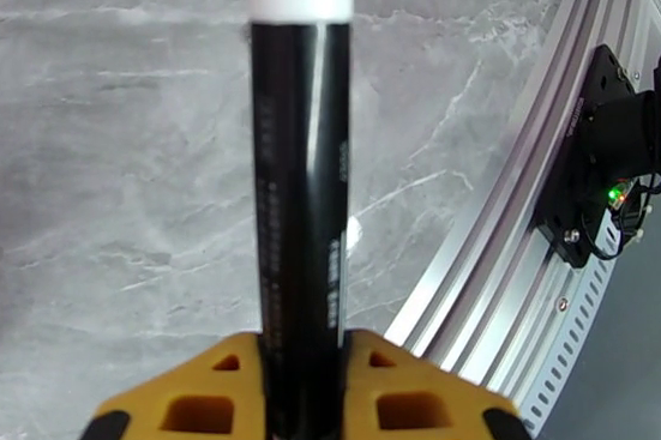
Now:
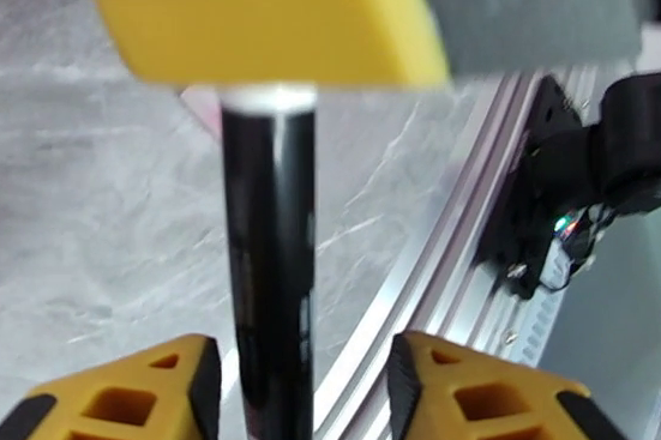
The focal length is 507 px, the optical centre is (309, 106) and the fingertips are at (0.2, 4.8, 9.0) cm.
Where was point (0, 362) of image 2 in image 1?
[47, 311]
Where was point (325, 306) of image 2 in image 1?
[387, 260]
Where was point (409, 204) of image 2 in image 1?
[471, 161]
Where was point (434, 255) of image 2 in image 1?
[491, 219]
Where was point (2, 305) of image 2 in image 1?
[54, 249]
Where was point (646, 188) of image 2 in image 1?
out of view
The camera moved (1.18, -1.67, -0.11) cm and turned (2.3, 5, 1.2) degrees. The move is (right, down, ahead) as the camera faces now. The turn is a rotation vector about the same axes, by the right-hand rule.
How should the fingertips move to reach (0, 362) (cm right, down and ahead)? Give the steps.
In image 1: (47, 311)
Lens distortion: too large to triangulate
Estimated depth ≈ 16.6 cm
Right of the camera ≈ -13.7 cm
Down from the camera ≈ 11.3 cm
From the fingertips = (right, down, depth) - fingertips = (-13.7, 11.3, 16.6) - (0.2, 4.8, 9.0) = (-13.9, 6.5, 7.6) cm
If I closed now, would that point be between the fingertips? no
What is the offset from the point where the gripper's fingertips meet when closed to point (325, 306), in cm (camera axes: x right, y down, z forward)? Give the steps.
In image 1: (387, 260)
Lens distortion: too large to triangulate
Estimated depth ≈ 25.7 cm
Right of the camera ≈ 0.9 cm
Down from the camera ≈ 10.8 cm
From the fingertips = (right, down, depth) - fingertips = (0.9, 10.8, 25.7) - (0.2, 4.8, 9.0) = (0.7, 6.0, 16.7) cm
If I closed now, would that point be between the fingertips? no
